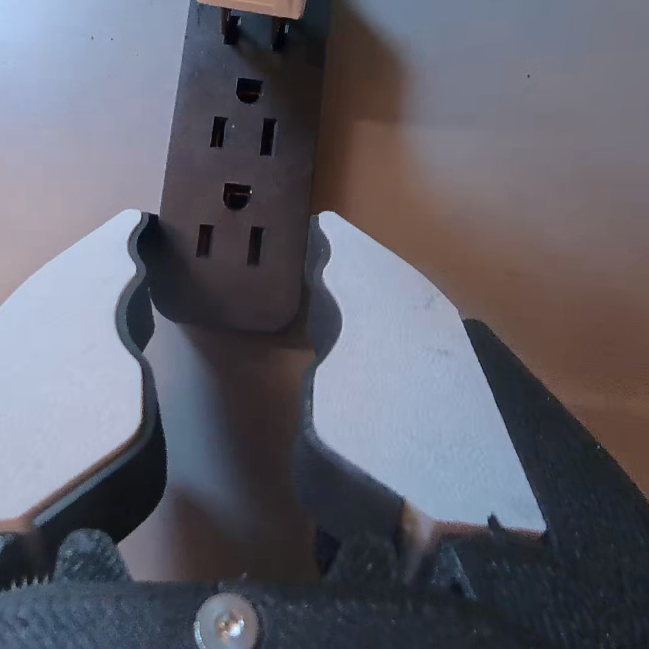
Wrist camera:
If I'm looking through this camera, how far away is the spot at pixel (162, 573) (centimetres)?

Roughly 15 cm

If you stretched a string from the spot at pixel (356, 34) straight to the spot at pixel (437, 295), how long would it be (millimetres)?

Roughly 104 mm

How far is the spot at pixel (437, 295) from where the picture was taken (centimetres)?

Roughly 10 cm

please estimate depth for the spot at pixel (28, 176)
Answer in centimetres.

Roughly 15 cm

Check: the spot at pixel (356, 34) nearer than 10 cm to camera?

No

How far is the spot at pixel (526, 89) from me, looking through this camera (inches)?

Roughly 7 in

